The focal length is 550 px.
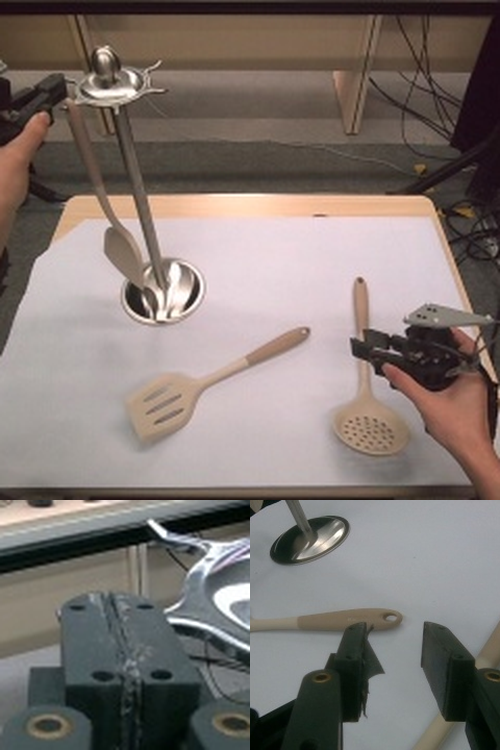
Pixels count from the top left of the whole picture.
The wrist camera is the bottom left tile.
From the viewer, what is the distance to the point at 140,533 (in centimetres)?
116.0

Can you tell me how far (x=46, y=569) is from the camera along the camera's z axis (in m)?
1.64

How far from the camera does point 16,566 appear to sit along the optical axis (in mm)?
1047

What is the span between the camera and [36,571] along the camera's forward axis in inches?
63.94

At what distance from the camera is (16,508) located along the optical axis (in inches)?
65.09
